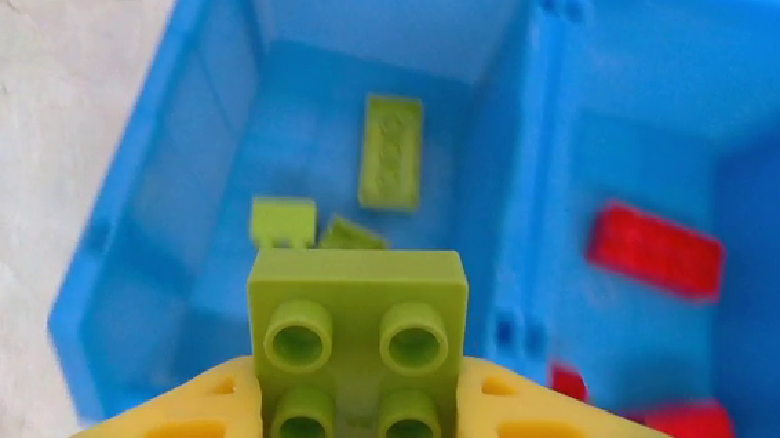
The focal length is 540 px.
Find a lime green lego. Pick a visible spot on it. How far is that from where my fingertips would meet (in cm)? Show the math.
Where the fingertips would meet: pixel (360, 393), depth ≈ 9.3 cm
Lime green lego: pixel (358, 331), depth ≈ 7.9 cm
Forward = object depth − fingertip depth = 7.9 − 9.3 = -1.4 cm
Right of the fingertips ≈ 0.0 cm
Down from the fingertips ≈ -1.4 cm
Total distance = √(forward² + right² + down²) = √((-1.4)² + 0.0² + (-1.4)²) = 2.0 cm
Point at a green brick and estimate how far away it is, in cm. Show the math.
Location: (283, 222)
Edge pixels: (250, 223), (316, 223)
Apparent size = 316 − 250 = 66 px
Physical size ≈ 3.4 cm
Distance = focal length × physical size ÷ apparent size = 540 × 3.4 ÷ 66 = 27.8 cm
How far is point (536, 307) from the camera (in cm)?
18.1
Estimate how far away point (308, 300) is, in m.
0.078
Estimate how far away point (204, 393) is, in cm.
7.8
